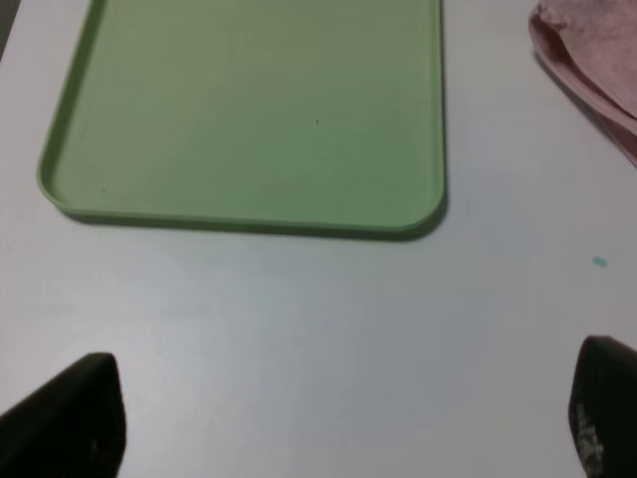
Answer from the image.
Input: The towel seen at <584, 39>: left or right of the hand?
Output: right
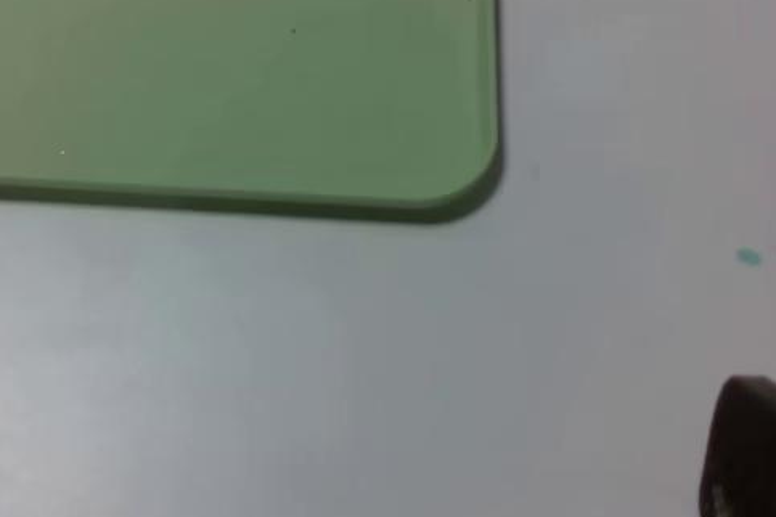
Input: The tray seen at <179, 20>: left or right of the hand?
Output: left
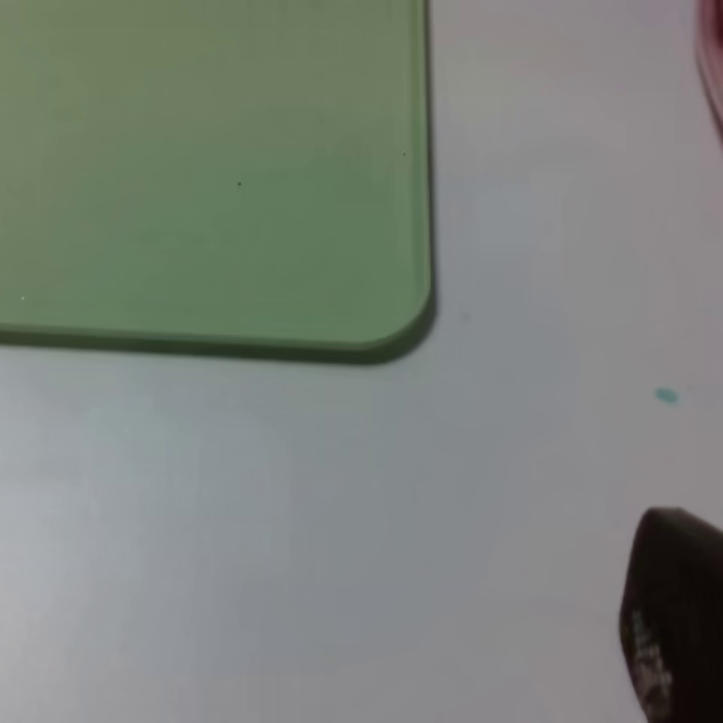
Input: The tray seen at <178, 173>: left or right of the hand?
Output: left
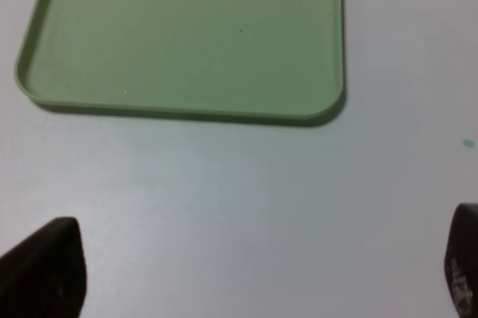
Input: The tray seen at <195, 25>: left or right of the hand?
Output: left
